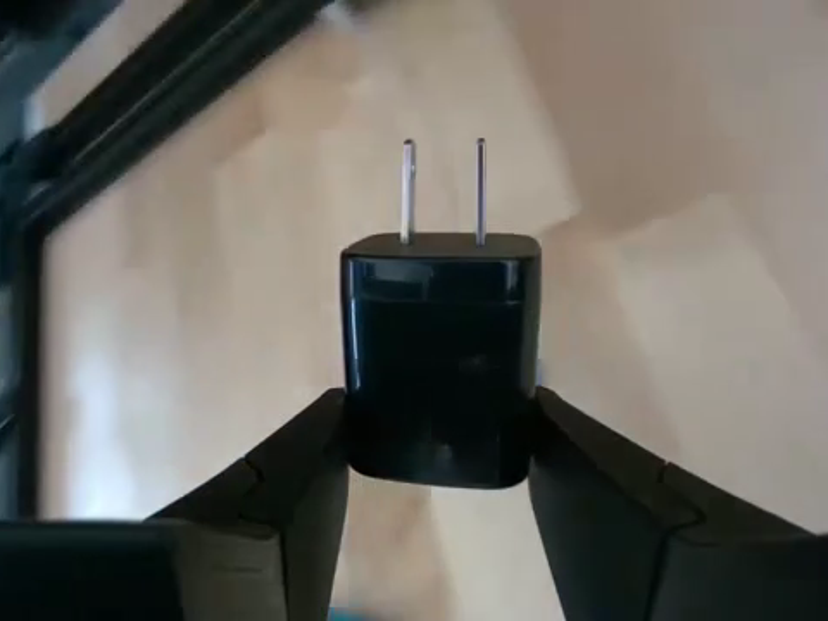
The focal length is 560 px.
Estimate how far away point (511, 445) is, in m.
0.091
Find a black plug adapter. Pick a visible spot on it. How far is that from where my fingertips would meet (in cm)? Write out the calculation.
Where the fingertips would meet: pixel (433, 414), depth ≈ 11.0 cm
Black plug adapter: pixel (440, 359), depth ≈ 8.9 cm
Forward = object depth - fingertip depth = 8.9 - 11.0 = -2.1 cm
Right of the fingertips ≈ -0.1 cm
Down from the fingertips ≈ -1.2 cm
Distance = √(forward² + right² + down²) = √((-2.1)² + (-0.1)² + (-1.2)²) = 2.4 cm
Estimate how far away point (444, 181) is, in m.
0.248
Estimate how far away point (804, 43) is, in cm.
18.2
